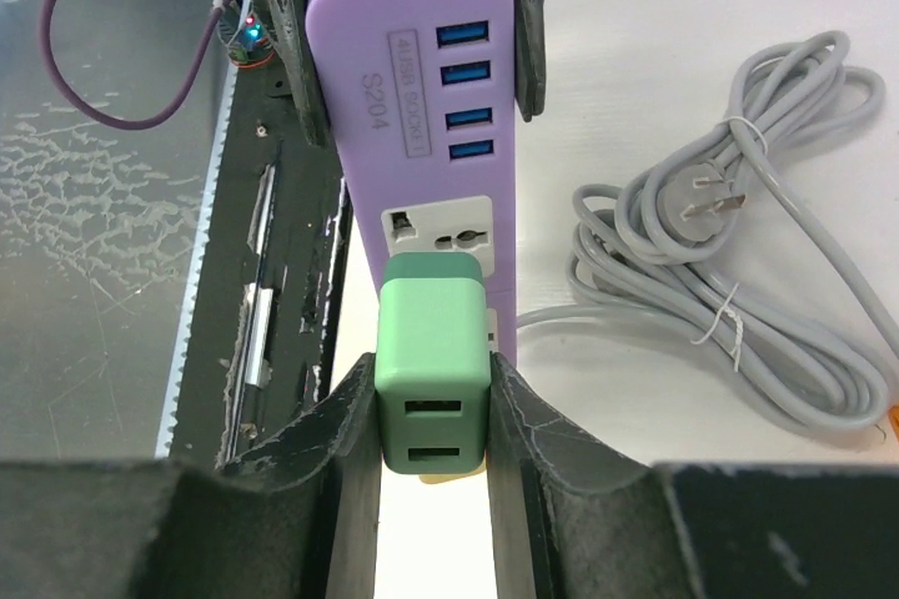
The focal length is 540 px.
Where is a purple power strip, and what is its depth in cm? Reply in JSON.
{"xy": [415, 59], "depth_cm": 12.6}
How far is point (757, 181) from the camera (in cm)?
30.5
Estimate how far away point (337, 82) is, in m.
0.129
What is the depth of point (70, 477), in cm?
3.4
